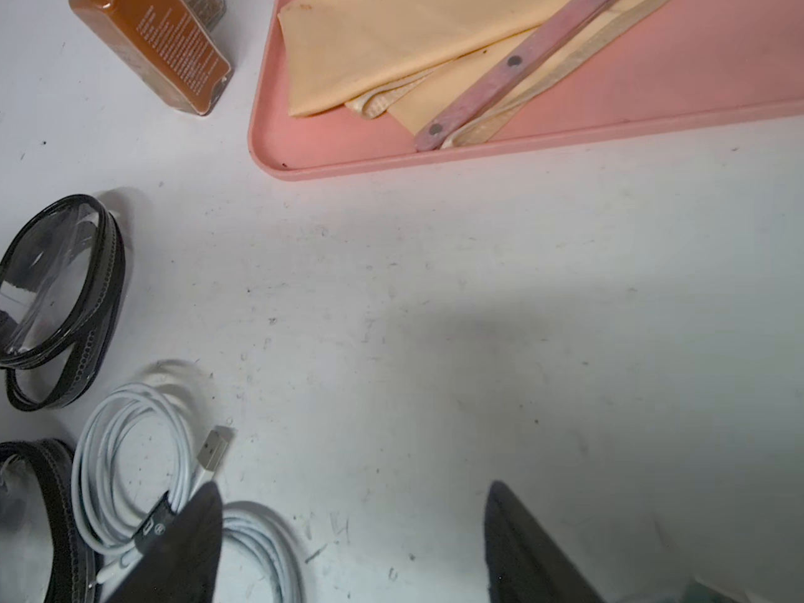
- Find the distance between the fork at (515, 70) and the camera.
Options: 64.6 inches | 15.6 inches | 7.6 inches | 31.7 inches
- 7.6 inches
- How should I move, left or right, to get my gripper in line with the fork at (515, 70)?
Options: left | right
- right
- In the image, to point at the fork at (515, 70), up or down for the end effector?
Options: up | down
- up
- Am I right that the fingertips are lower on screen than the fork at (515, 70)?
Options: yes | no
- yes
